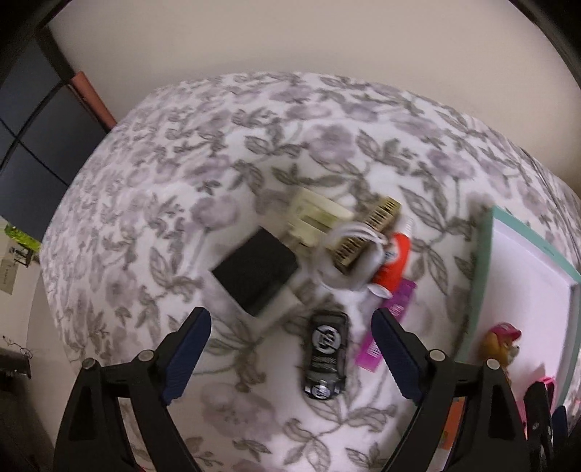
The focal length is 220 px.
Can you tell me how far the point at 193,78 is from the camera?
45.2 centimetres

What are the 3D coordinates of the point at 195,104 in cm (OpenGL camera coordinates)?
(-19.7, 30.5, -36.5)

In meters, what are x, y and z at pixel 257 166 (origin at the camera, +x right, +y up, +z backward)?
(-0.038, 0.097, -0.247)

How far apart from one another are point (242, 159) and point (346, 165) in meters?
0.127

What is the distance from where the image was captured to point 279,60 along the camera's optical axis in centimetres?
33.8

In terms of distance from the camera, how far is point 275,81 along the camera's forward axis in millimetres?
334

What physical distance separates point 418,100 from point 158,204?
42.7 centimetres

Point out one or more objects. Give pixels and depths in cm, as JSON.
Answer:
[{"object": "toy car", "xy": [325, 357], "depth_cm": 13.9}]

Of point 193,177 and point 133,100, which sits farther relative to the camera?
point 133,100

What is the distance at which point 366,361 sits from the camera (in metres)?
0.146

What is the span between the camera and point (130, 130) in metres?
0.411

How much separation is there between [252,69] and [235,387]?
57.0cm

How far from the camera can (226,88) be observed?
0.363 m

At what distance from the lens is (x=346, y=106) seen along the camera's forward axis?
0.878ft

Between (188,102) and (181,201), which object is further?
(188,102)

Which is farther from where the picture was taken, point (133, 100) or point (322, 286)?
point (133, 100)

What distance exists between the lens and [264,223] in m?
0.217

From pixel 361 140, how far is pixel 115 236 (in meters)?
0.367
